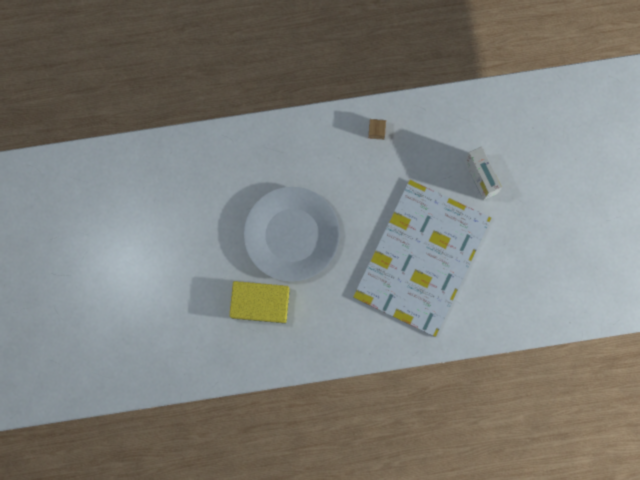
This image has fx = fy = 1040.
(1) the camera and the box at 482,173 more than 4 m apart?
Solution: No.
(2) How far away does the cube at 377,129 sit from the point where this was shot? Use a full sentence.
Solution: From where the picture was taken, the cube at 377,129 is about 1.91 m away.
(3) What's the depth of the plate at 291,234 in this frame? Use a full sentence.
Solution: The camera sees the plate at 291,234 at a depth of 1.91 m.
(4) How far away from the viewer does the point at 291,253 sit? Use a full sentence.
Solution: The point at 291,253 lies at roughly 1.91 m from the camera.
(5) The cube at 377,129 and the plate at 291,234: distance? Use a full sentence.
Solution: The actual distance between the cube at 377,129 and the plate at 291,234 is close to 0.25 m.
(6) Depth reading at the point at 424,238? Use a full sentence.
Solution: Looking through the camera, the point at 424,238 is about 1.90 m away.
